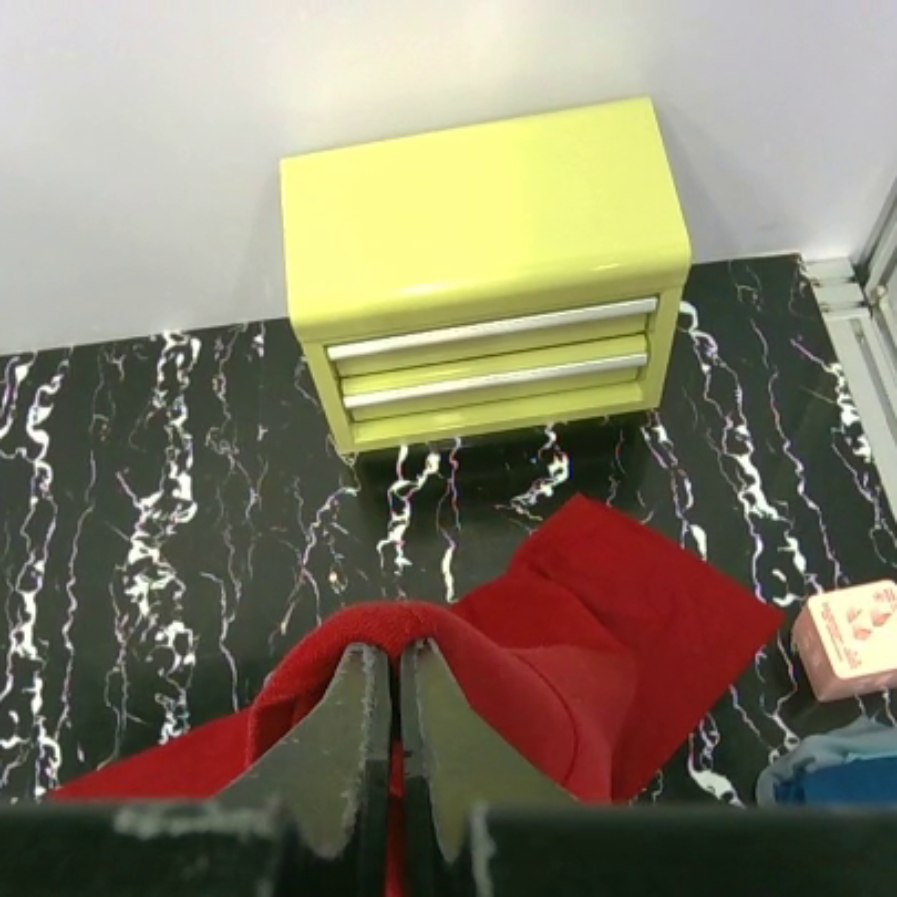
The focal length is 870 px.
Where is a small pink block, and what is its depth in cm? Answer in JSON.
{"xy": [856, 632], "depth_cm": 56.9}
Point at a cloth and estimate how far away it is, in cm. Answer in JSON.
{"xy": [610, 636], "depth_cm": 63.7}
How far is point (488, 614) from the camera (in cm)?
65.6
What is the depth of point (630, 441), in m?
0.727
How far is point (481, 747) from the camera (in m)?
0.094
